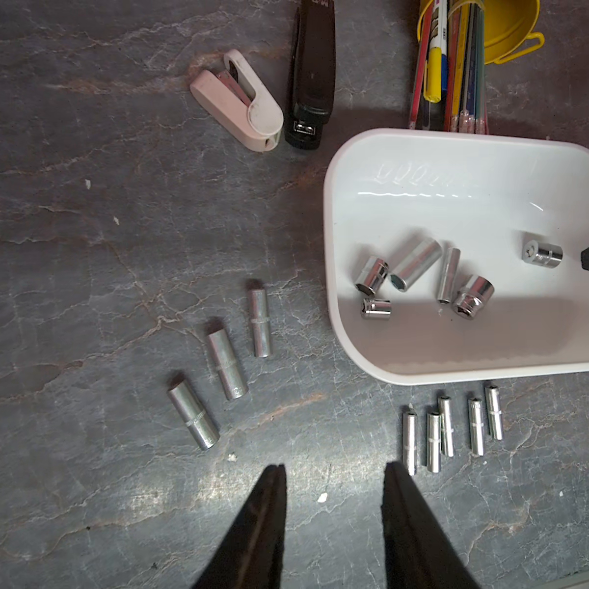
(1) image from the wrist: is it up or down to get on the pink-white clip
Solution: Up
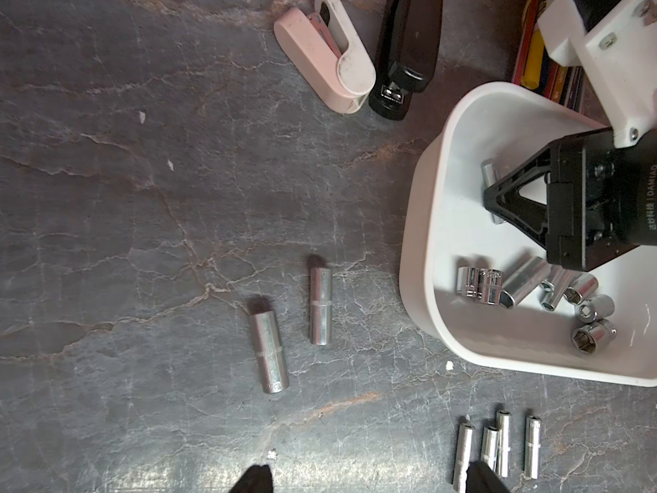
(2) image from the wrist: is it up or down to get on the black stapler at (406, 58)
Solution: Up
